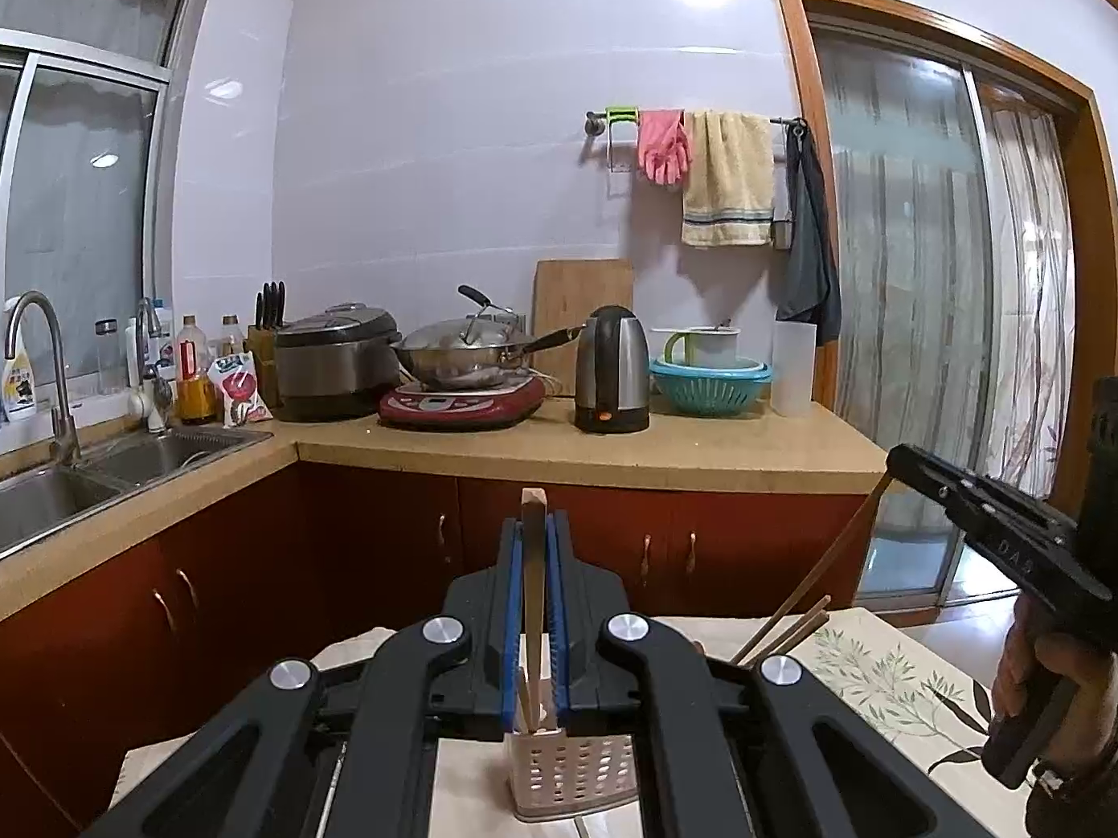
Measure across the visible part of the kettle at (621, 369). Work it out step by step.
Physical size ≈ 13.6 cm
Endpoints: (576, 369), (648, 369)
Size in pixels = 648 - 576 = 72 px
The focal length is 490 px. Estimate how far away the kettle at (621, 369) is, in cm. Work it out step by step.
Distance = focal length * physical size / size in pixels = 490 * 13.6 / 72 = 92.6 cm
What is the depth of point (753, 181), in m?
1.026
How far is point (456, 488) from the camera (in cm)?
83.8
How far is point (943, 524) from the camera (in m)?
1.341
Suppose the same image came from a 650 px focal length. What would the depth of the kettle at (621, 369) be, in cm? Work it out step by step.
Distance = focal length * physical size / size in pixels = 650 * 13.6 / 72 = 122.8 cm
